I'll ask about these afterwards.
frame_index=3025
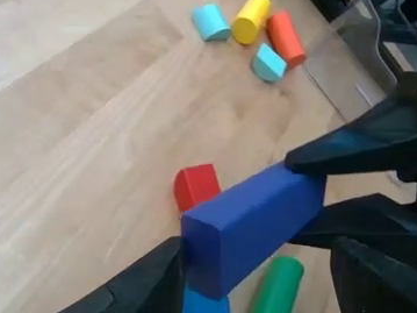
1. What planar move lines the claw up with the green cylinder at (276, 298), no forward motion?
Right: 32 millimeters; down: 121 millimeters
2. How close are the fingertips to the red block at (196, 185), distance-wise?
176 millimeters
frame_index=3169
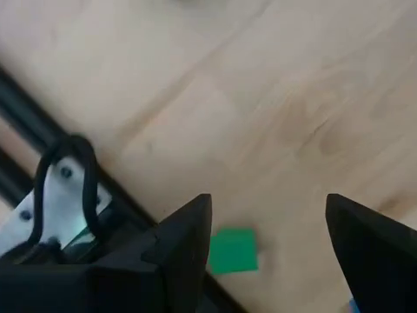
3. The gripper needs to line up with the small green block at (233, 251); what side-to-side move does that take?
Left: 16 millimeters
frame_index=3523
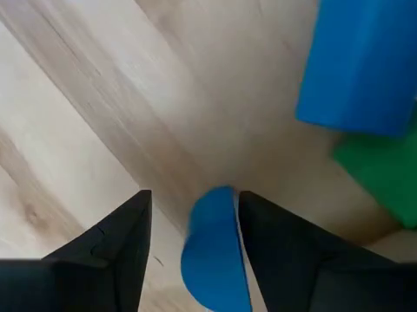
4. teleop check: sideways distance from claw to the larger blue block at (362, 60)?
Right: 42 millimeters
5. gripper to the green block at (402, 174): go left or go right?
Right
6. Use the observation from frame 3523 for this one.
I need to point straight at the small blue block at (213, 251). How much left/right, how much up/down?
Right: 5 millimeters; down: 7 millimeters
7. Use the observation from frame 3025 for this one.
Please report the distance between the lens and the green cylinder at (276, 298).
288 millimeters
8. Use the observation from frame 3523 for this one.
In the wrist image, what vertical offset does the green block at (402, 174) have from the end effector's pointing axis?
Up: 20 millimeters
